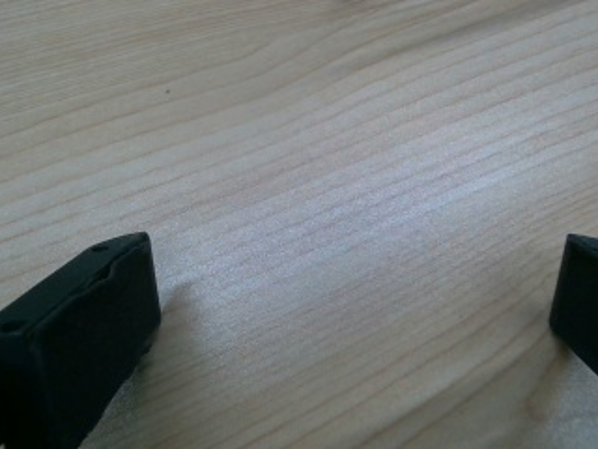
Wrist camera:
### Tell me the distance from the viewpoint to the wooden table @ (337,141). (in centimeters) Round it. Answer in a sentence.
The distance from the camera to the wooden table @ (337,141) is 12 centimeters.

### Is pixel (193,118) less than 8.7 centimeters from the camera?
no

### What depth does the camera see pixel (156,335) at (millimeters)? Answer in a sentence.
Looking through the camera, pixel (156,335) is about 96 millimeters away.

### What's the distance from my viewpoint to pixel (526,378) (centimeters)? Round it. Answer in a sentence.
In this image, the depth of pixel (526,378) is roughly 9 centimeters.

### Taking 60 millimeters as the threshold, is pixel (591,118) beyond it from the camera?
yes

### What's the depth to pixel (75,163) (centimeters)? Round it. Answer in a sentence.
Pixel (75,163) is at a depth of 12 centimeters.

